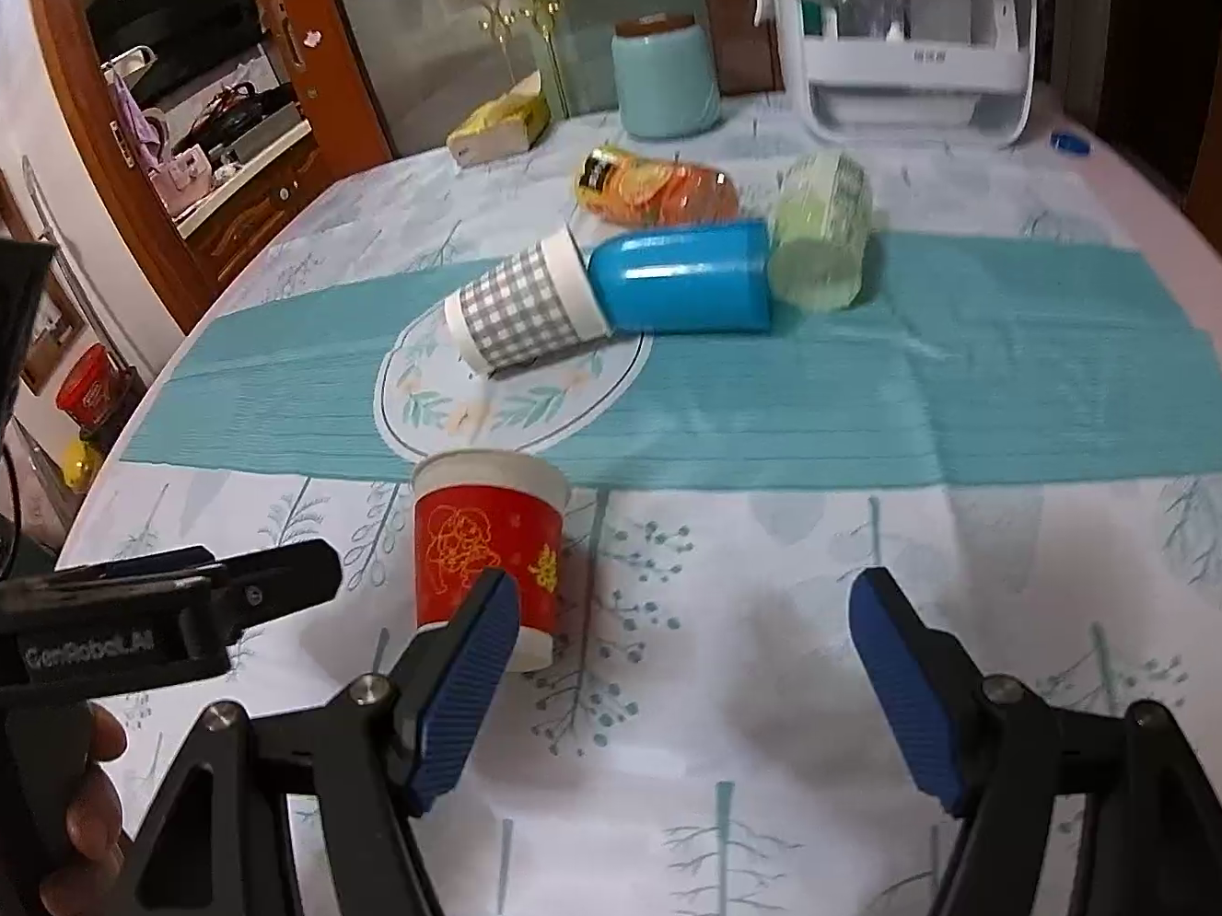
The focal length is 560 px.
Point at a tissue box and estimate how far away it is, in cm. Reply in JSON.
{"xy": [510, 121], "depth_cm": 57.9}
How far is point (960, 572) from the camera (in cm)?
21.6
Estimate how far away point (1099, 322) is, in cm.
29.7
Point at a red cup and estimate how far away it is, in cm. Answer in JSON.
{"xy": [490, 508], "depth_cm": 20.0}
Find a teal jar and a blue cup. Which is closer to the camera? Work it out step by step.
Teal jar: pixel (664, 60), depth ≈ 49.0 cm
Blue cup: pixel (705, 275), depth ≈ 29.2 cm
Compare the depths: 29.2 < 49.0
Answer: blue cup
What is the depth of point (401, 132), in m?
0.722
